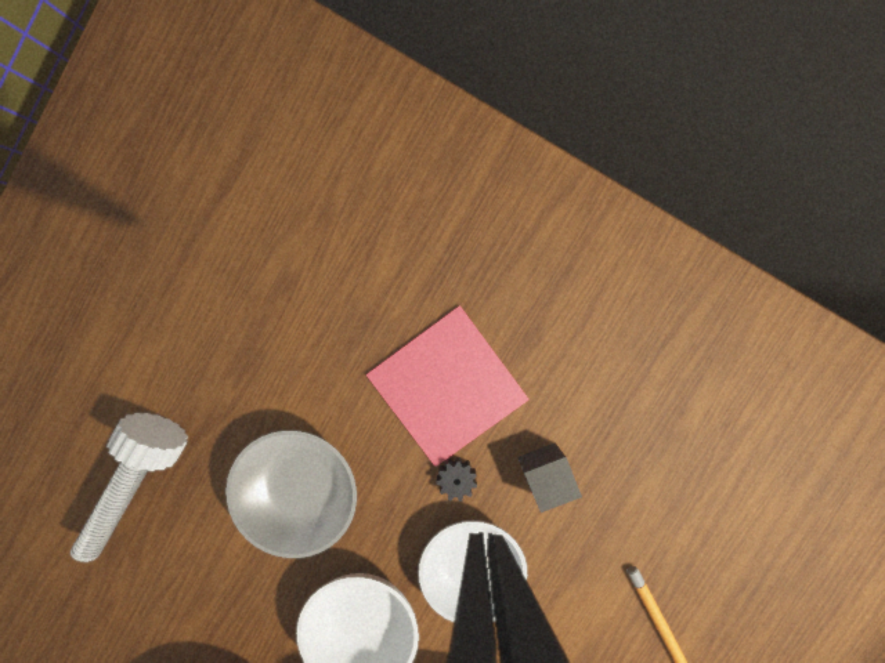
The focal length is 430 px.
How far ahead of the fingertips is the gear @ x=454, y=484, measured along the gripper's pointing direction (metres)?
0.225
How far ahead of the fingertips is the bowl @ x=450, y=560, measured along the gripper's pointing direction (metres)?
0.234
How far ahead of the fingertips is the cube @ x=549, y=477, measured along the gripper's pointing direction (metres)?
0.206
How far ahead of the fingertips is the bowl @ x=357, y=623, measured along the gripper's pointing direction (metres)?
0.233
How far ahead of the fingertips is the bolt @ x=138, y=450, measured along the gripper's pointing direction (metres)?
0.187
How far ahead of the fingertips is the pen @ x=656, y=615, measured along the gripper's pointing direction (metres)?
0.233
